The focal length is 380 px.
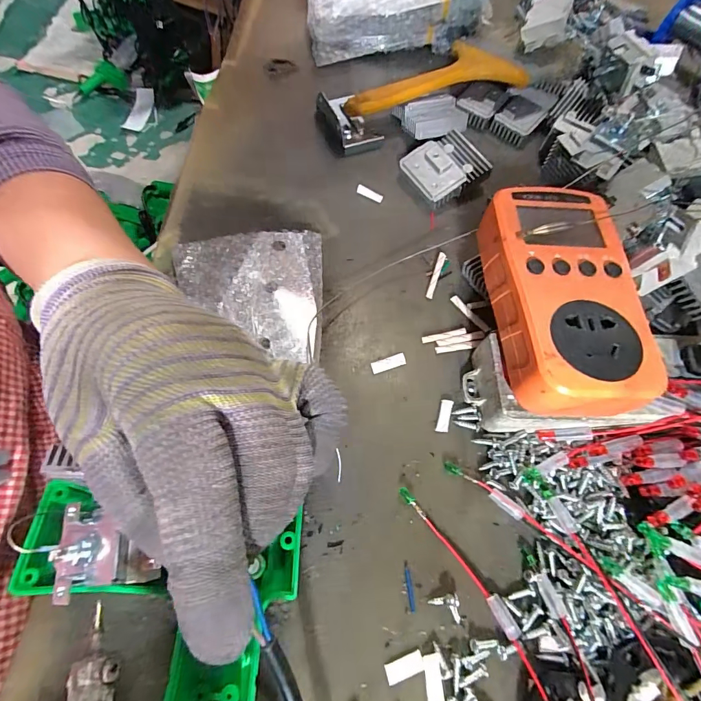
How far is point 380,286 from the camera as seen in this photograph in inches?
10.27

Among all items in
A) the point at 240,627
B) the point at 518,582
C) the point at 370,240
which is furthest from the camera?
the point at 370,240

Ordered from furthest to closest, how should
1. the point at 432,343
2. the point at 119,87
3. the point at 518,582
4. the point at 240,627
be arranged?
the point at 119,87 → the point at 432,343 → the point at 518,582 → the point at 240,627

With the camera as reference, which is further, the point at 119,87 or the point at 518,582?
the point at 119,87

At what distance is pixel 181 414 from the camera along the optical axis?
0.10 m

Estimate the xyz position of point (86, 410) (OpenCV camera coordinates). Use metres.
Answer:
(-0.087, 0.020, 0.126)

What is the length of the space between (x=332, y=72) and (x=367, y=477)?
0.36 m

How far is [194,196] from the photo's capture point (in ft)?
0.92

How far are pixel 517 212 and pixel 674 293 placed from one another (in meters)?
0.10

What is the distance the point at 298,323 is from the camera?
0.727 ft

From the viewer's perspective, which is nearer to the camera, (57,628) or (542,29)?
(57,628)

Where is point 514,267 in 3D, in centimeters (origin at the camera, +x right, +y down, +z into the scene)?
(8.4, -4.3, 19.5)

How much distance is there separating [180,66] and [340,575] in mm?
1738

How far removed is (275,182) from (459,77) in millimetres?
186

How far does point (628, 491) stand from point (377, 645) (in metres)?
0.15

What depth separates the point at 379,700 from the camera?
17.2cm

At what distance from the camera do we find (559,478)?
0.21 meters

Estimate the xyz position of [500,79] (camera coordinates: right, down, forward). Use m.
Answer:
(0.129, -0.233, 0.328)

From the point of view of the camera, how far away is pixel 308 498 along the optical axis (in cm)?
20.3

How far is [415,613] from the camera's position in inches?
7.38

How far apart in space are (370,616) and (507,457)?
10.9 centimetres

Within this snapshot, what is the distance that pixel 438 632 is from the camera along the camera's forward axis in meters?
0.18

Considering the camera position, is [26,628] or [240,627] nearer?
[240,627]
